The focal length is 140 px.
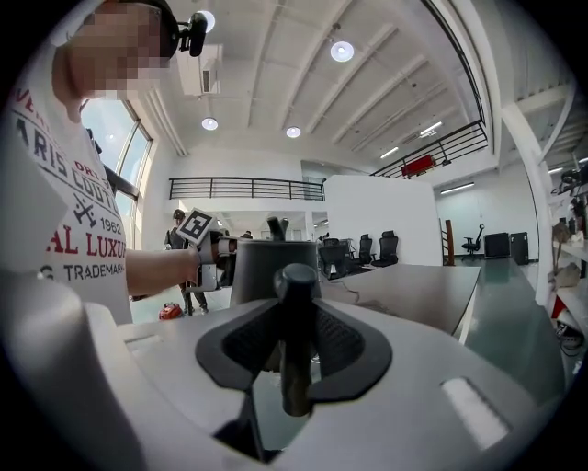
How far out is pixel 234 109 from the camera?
11.433 ft

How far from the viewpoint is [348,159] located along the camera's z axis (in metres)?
6.173

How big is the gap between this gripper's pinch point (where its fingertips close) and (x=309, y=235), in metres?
4.633

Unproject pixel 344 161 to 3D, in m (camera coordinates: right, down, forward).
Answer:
(2.309, -3.433, 6.092)

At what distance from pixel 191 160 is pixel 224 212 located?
7.618 ft

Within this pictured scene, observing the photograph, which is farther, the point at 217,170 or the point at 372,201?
the point at 217,170

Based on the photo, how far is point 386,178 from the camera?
2879mm

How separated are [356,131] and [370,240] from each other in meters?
4.603

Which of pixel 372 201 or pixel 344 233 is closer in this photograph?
pixel 372 201

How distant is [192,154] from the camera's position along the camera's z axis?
3828mm

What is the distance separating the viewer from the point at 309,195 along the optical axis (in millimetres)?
5264

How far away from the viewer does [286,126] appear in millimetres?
4821

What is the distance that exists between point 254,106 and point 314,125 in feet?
7.923

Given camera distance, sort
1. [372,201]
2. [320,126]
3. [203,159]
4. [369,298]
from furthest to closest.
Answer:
[320,126] → [203,159] → [372,201] → [369,298]

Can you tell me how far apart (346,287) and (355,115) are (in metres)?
6.279

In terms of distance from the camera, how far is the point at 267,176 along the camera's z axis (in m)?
4.744

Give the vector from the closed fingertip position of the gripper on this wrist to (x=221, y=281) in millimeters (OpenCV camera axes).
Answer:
(-124, 33, 111)

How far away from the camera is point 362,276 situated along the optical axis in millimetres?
961

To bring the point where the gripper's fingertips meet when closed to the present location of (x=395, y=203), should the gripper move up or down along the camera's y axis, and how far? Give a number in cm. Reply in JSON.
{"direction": "up", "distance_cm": 70.1}

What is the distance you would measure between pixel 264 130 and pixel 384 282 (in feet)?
20.662

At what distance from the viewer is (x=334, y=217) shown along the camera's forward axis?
186.08 inches

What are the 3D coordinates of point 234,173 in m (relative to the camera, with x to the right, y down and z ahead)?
(-2.142, -2.033, 4.332)

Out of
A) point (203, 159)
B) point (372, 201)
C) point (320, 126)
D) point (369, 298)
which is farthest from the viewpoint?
point (320, 126)

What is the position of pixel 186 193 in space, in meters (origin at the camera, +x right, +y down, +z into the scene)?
(-3.590, -1.258, 3.707)

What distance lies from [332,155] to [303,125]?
1863 mm

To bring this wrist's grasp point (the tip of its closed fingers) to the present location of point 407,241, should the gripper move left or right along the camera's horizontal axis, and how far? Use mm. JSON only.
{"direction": "right", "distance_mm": 2331}

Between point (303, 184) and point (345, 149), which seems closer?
point (303, 184)
